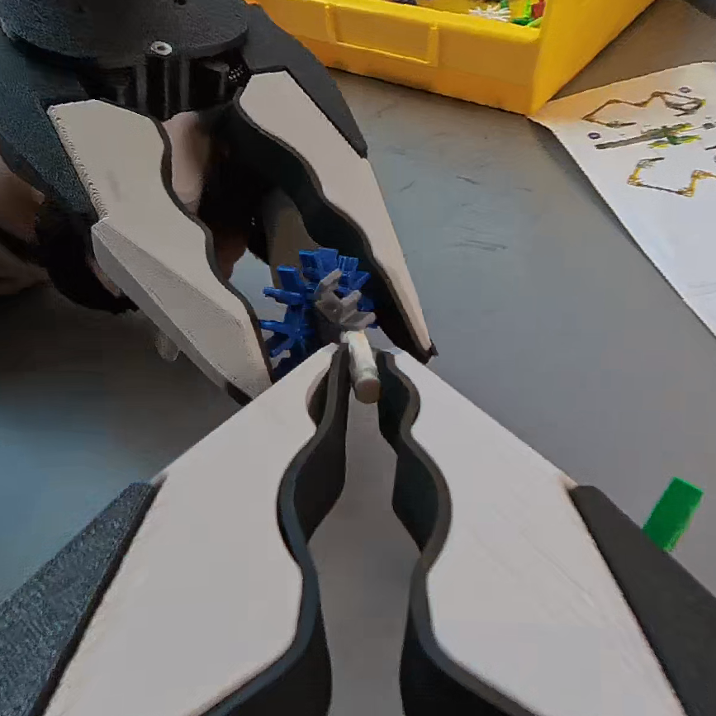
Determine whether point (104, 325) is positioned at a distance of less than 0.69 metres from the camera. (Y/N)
Y
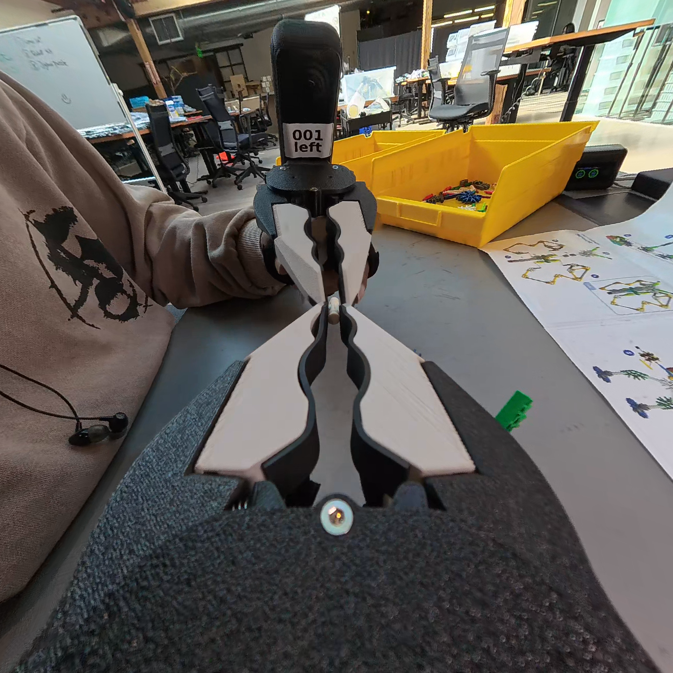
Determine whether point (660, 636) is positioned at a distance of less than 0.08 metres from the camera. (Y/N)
N
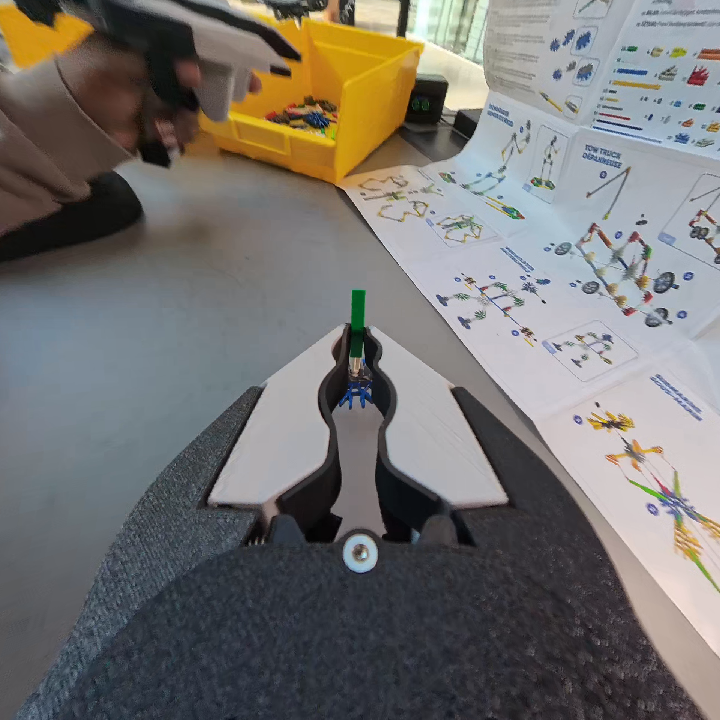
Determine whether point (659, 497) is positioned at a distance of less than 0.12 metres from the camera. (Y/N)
N
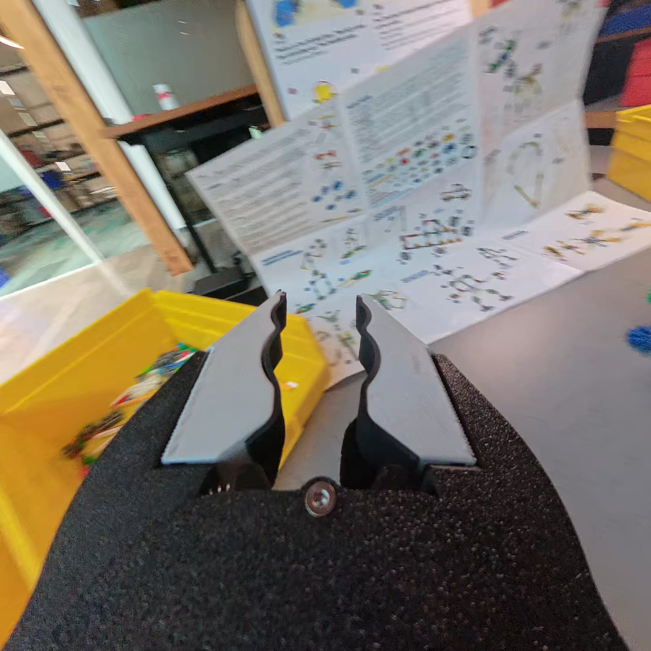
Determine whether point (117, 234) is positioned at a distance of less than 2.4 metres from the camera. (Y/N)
N
